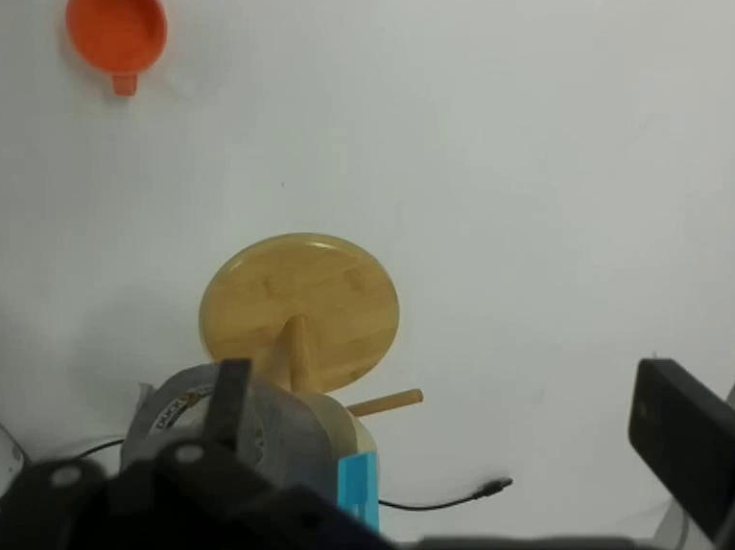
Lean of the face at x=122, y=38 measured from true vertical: 59°
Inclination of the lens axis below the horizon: 56°
